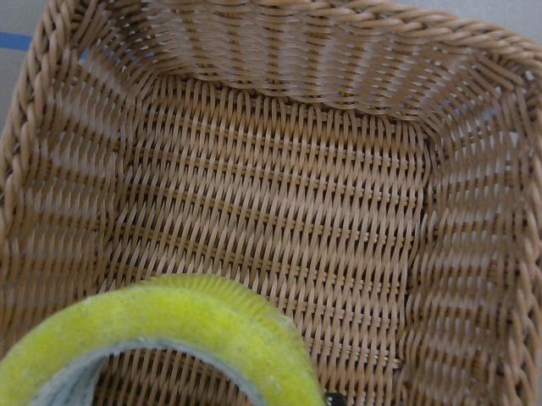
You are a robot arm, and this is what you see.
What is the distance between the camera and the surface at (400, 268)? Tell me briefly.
228 mm, roughly.
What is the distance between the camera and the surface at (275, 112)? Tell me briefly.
232 mm, roughly.
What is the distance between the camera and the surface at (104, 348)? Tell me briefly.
115 mm, roughly.
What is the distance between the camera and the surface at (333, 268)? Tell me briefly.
224 mm, roughly.
